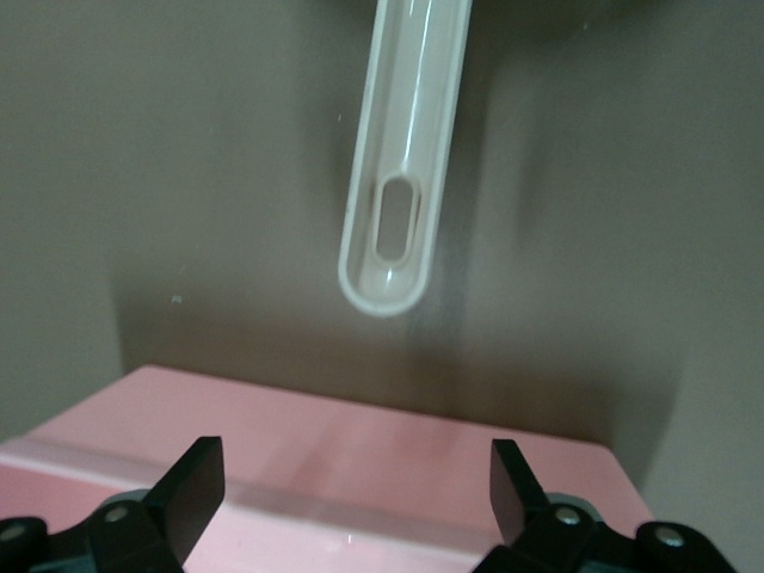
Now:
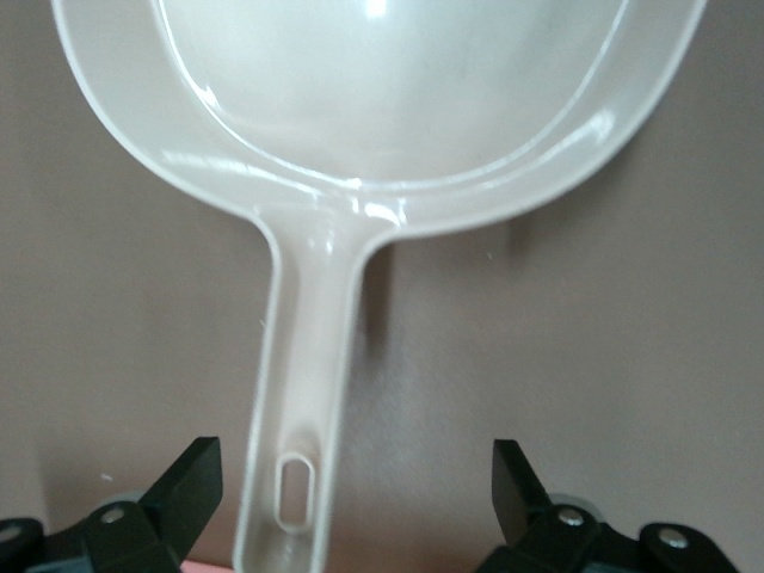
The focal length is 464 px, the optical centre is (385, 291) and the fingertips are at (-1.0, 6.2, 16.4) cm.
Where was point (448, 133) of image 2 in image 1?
out of view
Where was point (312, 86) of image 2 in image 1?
out of view
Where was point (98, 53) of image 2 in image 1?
out of view
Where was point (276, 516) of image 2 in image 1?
[373, 248]
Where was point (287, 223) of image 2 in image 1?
out of view
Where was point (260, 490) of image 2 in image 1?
[362, 214]
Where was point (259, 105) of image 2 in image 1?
out of view
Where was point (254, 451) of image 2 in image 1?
[358, 173]
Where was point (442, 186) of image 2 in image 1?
out of view
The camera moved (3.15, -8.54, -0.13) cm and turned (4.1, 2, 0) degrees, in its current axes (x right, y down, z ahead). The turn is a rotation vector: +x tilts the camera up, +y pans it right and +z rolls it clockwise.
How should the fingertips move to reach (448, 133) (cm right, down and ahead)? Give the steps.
In image 1: out of view, so can't triangulate
Depth by eye ≈ 19.4 cm
Right of the camera = (x − centre x) × depth / focal length = (448 − 385) × 19.4 / 464 = 2.6 cm
Down from the camera = (y − centre y) × depth / focal length = (133 − 291) × 19.4 / 464 = -6.6 cm
From the fingertips = (right, down, depth) − fingertips = (2.6, -6.6, 19.4) − (-1.0, 6.2, 16.4) = (3.6, -12.8, 3.0) cm
Between the fingers? no
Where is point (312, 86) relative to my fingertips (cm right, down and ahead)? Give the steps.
In image 1: out of view, so can't triangulate
Depth by eye ≈ 19.4 cm
Right of the camera = (x − centre x) × depth / focal length = (312 − 385) × 19.4 / 464 = -3.1 cm
Down from the camera = (y − centre y) × depth / focal length = (86 − 291) × 19.4 / 464 = -8.6 cm
From the fingertips = (right, down, depth) − fingertips = (-3.1, -8.6, 19.4) − (-1.0, 6.2, 16.4) = (-2.1, -14.8, 3.0) cm
Between the fingers? no
